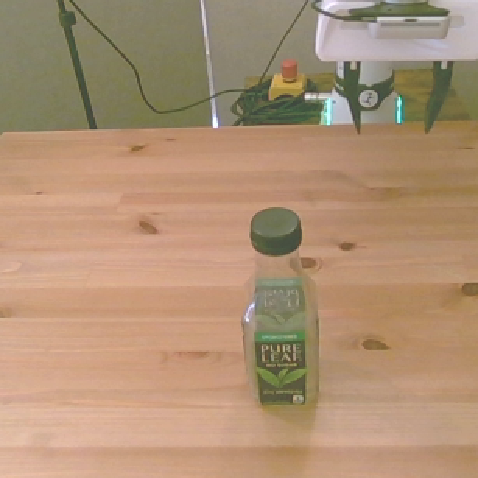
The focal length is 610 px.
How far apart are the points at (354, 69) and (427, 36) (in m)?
0.092
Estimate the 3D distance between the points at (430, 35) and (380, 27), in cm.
5.8
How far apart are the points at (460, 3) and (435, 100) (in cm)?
11.9
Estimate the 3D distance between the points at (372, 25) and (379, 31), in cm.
1.0
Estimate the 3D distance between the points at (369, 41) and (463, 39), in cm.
10.7
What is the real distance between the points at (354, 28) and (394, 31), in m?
0.047
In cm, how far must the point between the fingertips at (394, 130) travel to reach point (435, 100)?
6.4
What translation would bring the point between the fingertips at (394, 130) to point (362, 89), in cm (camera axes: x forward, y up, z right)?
-3.4, 4.7, -4.7
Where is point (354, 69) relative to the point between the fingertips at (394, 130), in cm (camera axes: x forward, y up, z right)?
-4.6, 7.0, -5.8
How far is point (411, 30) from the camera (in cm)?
70.2
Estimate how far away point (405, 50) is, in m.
0.713
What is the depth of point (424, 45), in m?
0.709
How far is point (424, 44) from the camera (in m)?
0.708
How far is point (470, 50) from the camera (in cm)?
70.9
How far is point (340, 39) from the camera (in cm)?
71.0
